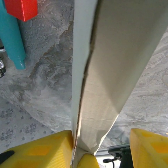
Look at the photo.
| pre-approach TCP alignment for the red block at (x=22, y=8) (centimetres) | 10.3 left, then 8.6 up |
| the teal stick at (x=10, y=35) vertical displacement from fingertip boresight, wrist camera (centimetres) | 4.9 up |
| lateral move to align with the teal stick at (x=10, y=35) (centimetres) | 15.2 left |
